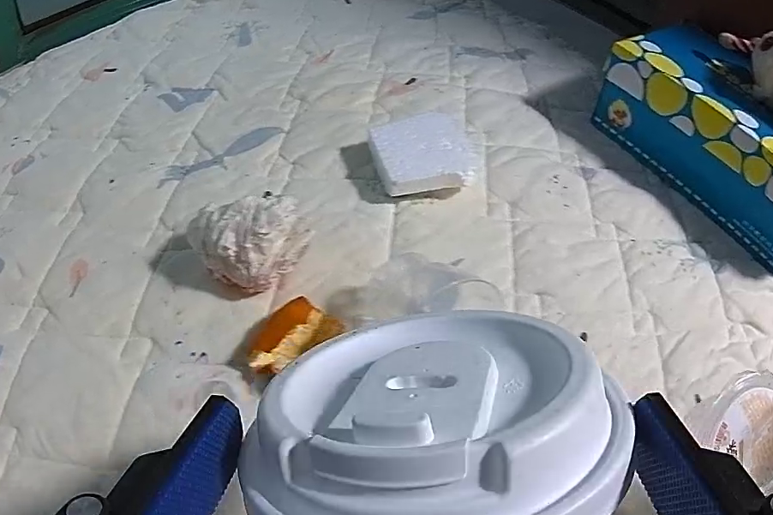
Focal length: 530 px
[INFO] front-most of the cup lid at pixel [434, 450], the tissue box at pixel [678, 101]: cup lid
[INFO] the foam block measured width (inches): 2.5
